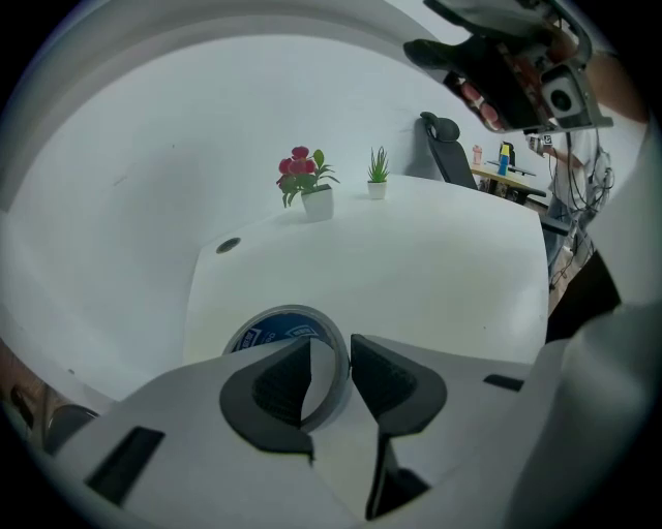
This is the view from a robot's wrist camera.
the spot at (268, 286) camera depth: 21.3 cm.
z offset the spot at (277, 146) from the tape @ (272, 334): 26.1 cm.
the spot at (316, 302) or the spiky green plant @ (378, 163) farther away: The spiky green plant @ (378, 163).
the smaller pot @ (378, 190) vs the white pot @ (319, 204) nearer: The white pot.
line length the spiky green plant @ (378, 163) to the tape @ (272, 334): 42.4 cm.
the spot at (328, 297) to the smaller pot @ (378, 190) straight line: 32.5 cm.
